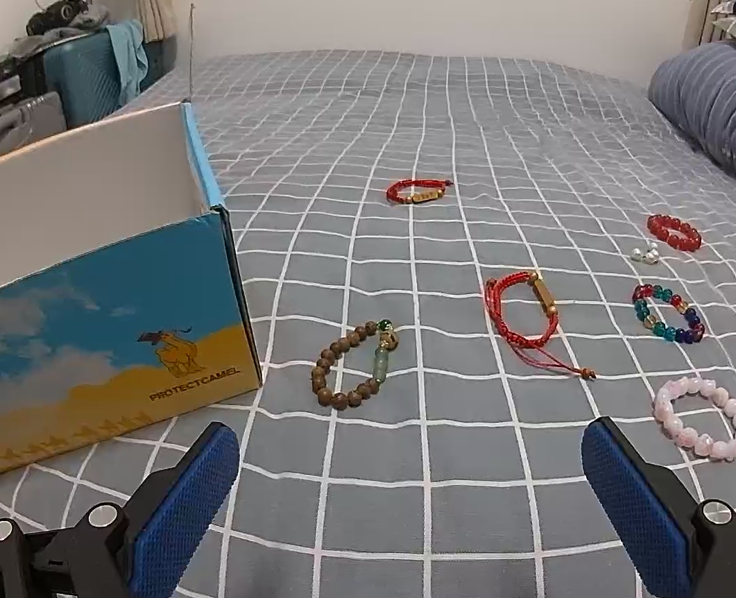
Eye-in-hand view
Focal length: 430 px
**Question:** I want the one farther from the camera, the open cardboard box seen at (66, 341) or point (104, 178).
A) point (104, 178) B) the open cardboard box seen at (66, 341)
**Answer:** A

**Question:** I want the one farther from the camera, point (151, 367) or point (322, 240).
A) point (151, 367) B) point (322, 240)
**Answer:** B

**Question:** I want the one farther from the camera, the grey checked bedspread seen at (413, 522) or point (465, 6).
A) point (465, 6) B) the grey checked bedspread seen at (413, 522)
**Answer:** A

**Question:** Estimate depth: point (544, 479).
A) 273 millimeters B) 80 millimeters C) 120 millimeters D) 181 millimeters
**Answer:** D

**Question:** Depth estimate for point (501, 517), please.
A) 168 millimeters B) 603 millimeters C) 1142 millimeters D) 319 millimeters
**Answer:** A

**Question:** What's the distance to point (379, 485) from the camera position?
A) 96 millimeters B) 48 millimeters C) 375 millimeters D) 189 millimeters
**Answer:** D

